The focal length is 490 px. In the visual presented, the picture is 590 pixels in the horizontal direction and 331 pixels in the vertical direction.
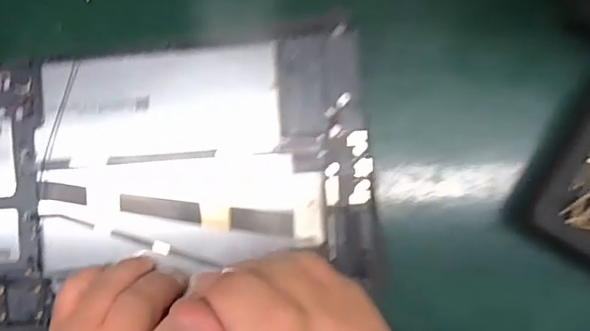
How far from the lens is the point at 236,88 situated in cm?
26.6

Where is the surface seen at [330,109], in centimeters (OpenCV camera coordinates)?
(1.7, -2.9, 26.8)

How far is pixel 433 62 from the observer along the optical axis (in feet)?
0.985

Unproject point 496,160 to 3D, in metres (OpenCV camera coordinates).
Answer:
(0.110, -0.001, 0.296)

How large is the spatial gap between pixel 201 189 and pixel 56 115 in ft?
0.301

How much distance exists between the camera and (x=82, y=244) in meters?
0.257

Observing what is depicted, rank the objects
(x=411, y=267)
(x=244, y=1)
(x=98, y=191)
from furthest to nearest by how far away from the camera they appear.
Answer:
(x=244, y=1) → (x=411, y=267) → (x=98, y=191)

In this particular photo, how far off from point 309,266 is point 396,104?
0.133 m

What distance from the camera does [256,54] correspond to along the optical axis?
26.7cm

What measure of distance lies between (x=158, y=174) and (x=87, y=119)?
0.051 metres

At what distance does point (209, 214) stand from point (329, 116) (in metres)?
0.083

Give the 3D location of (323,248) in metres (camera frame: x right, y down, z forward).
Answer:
(0.014, 0.045, 0.264)

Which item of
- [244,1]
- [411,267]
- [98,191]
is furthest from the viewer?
[244,1]

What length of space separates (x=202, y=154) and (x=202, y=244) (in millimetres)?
49

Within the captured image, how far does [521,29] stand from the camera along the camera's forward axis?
0.974 feet

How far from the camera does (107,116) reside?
26.3 cm

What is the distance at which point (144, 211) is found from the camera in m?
0.262

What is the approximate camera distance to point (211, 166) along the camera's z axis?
0.264 metres

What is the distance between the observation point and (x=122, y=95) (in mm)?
265

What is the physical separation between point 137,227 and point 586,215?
0.240 m

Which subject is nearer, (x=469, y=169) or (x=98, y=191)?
(x=98, y=191)

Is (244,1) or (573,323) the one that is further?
(244,1)
